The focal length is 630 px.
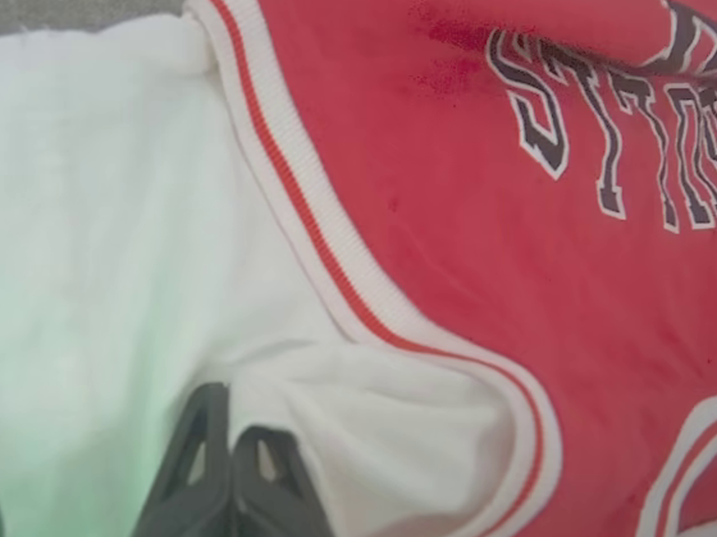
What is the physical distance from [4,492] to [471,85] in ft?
0.475

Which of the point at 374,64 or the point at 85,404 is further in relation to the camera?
the point at 374,64

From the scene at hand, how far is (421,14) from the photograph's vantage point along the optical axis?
0.518 ft

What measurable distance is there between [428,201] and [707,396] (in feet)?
0.387

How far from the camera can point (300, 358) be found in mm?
118

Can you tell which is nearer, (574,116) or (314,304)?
(314,304)

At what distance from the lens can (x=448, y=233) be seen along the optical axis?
0.506 ft

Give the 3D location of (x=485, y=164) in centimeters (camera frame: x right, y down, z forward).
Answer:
(3.1, -2.6, 17.0)

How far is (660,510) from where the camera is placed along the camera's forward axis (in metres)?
0.173

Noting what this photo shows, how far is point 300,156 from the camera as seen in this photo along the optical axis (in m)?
0.131

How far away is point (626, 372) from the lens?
0.184 meters

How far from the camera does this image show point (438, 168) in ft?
0.522

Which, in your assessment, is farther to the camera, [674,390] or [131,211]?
[674,390]

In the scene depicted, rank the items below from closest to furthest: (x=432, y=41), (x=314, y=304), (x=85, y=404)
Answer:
(x=85, y=404) < (x=314, y=304) < (x=432, y=41)

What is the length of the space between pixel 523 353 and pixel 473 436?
29 mm

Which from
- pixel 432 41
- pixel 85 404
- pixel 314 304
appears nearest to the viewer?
pixel 85 404

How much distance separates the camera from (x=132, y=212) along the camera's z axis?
0.354 feet

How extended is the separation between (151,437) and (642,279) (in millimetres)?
159

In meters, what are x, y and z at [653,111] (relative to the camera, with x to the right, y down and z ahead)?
(0.098, -0.053, 0.238)

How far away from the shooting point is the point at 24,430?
3.53 inches

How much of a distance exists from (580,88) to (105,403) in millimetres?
173

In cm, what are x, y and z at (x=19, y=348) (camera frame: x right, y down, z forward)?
(-5.3, 1.3, 9.2)
